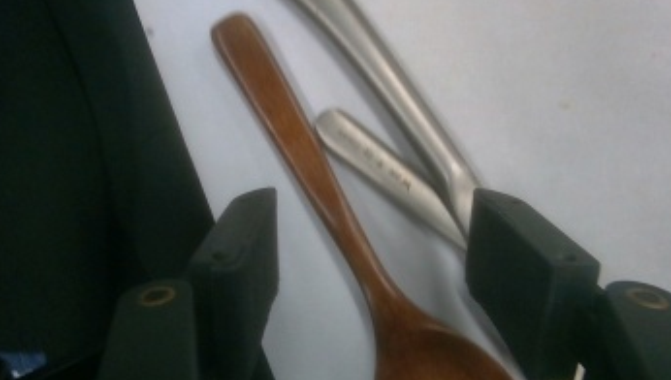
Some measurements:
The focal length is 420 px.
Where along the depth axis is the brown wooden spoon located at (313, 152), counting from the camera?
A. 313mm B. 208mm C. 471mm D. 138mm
D
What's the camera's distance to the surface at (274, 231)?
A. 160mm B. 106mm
B
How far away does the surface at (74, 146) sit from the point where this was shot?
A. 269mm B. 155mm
B
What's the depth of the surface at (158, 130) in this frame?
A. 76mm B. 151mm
B
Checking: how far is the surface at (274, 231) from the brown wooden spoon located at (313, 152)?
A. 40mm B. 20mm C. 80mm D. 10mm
A
